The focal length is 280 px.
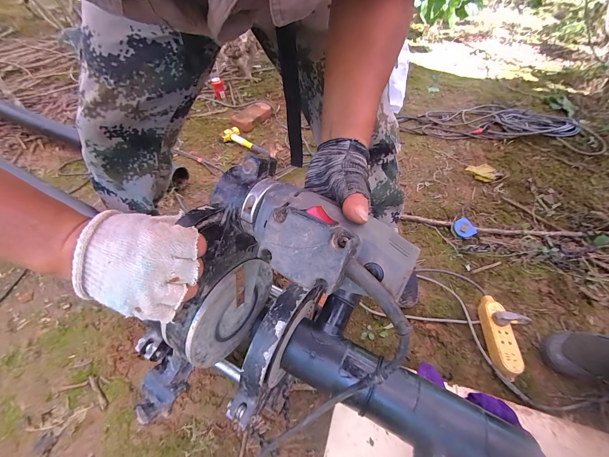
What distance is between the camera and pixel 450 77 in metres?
2.175

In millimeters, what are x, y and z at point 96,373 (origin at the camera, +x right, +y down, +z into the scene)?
(-495, 346, 676)

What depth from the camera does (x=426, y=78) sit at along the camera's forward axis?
214.6cm

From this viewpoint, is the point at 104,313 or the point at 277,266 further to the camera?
the point at 104,313

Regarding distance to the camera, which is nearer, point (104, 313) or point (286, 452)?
point (286, 452)

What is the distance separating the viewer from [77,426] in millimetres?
616

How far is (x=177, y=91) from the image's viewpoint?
569 mm

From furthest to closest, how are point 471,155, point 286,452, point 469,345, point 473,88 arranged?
point 473,88, point 471,155, point 469,345, point 286,452

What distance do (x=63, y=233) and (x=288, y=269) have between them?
0.206 metres

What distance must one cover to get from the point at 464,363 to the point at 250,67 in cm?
210.1

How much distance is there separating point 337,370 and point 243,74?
6.834 feet

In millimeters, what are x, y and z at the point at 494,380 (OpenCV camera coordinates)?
(441, 352, 659)

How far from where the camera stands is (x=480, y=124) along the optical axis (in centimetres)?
146.5

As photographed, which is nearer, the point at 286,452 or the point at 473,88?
the point at 286,452

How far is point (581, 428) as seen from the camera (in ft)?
1.954

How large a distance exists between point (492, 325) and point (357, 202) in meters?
0.670

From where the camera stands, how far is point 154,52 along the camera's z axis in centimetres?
50.6

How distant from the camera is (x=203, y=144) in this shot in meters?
1.447

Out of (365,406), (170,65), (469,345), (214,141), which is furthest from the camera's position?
(214,141)

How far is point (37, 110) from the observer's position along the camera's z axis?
1.914 m

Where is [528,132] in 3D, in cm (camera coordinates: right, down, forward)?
(109.1, -46.6, 138.0)

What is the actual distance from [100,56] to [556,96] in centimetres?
244.8

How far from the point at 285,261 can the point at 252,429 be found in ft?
1.851
